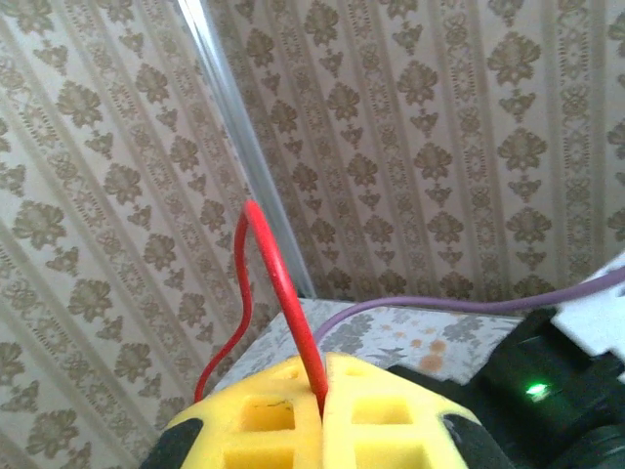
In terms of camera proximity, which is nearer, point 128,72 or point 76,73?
point 76,73

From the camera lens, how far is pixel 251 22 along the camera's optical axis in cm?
70.4

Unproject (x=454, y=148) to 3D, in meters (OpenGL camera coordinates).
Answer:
(0.233, 0.146, -0.637)

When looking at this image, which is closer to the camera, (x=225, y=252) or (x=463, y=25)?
(x=463, y=25)

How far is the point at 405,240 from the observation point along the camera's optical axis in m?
0.78

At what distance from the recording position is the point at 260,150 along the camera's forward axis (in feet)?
2.79

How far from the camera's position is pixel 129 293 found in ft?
2.12

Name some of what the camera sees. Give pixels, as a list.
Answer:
- lilac hose (439, 306)

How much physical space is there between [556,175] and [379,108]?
0.991 feet

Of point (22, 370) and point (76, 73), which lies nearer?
point (22, 370)

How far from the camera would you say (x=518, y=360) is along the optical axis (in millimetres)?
235

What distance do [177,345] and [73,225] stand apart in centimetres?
28.7

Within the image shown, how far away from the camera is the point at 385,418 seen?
7.3 centimetres

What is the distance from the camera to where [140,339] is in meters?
0.66

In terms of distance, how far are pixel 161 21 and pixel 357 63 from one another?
1.238ft

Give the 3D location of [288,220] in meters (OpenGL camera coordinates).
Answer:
(-0.066, 0.036, -0.924)

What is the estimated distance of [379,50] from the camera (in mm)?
616

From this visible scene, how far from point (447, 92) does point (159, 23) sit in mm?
533
